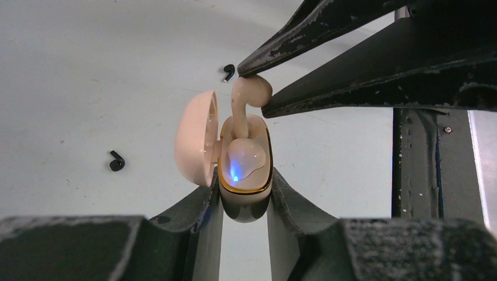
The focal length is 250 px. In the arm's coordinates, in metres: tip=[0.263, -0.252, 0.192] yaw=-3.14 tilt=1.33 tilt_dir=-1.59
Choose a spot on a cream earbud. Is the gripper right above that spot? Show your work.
Cream earbud: pixel (245, 150)
Spot straight below the gripper: (247, 173)
Gap right in the picture ≈ -0.004 m
Gap up in the picture ≈ -0.008 m (as if seen from straight overhead; perspective puts the point's pixel above the landing spot)
Picture right, in the arm's axes = (cos(yaw), sin(yaw)) = (cos(-3.14), sin(-3.14)) = (-1.000, -0.002)
Picture up, in the arm's axes = (-sin(yaw), cos(yaw)) = (0.002, -1.000)
Move = gap right * picture right + gap up * picture up = -0.004 * (-1.000, -0.002) + (-0.008) * (0.002, -1.000) = (0.004, 0.008) m
New position = tip + move = (0.263, -0.252) + (0.004, 0.008) = (0.267, -0.244) m
Distance to move = sqrt(0.004^2 + 0.008^2) = 0.009 m
Lined up (within 0.02 m)? 0.009 < 0.02, so yes
